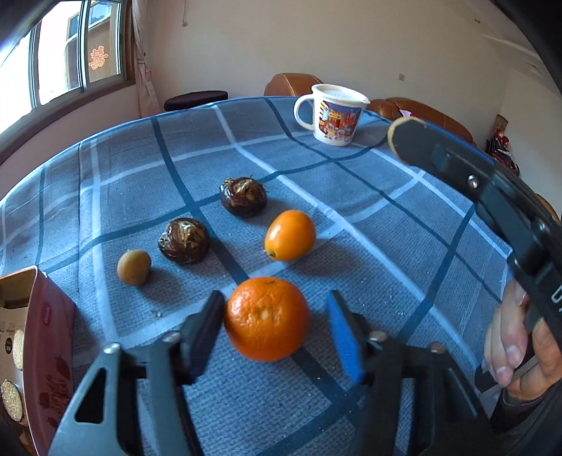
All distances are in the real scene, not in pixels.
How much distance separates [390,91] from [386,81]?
141 millimetres

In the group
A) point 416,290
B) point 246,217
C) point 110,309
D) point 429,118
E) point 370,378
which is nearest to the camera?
point 370,378

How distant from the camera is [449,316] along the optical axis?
0.132m

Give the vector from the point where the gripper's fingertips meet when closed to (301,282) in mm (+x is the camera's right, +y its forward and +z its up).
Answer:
(20, 22, 4)

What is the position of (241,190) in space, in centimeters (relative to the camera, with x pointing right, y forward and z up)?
(-2.9, 18.3, 4.3)

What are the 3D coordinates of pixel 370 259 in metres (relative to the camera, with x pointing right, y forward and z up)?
(0.080, 0.167, -0.016)

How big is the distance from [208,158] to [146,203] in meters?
0.110

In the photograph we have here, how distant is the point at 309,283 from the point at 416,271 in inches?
4.07

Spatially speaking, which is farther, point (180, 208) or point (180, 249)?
point (180, 208)

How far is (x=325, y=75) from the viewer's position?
178.4 centimetres

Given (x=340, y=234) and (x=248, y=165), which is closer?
(x=340, y=234)

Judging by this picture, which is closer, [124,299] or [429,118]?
[124,299]

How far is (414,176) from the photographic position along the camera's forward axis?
0.280 meters

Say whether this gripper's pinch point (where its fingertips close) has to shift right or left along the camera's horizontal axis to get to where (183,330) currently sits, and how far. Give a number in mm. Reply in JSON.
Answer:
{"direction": "left", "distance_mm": 37}

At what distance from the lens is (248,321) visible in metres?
0.094

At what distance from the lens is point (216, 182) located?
232mm

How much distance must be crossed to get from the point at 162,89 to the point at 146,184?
239.9 cm

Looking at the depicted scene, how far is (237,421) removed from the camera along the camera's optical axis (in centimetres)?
8.4

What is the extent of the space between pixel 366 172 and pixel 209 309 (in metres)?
0.285

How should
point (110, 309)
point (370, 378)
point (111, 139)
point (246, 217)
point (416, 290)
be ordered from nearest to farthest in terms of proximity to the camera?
point (370, 378), point (110, 309), point (416, 290), point (246, 217), point (111, 139)

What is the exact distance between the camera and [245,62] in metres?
1.632

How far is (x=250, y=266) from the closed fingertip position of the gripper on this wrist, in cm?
3.6

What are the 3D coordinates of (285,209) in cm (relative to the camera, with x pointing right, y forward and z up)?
(1.0, 20.5, 2.9)

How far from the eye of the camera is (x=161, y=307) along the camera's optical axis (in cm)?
12.7

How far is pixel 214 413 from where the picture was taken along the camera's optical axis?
0.281 ft

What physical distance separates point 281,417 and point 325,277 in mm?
102

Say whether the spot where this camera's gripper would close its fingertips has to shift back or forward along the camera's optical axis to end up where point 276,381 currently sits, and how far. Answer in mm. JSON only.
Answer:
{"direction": "back", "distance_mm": 27}
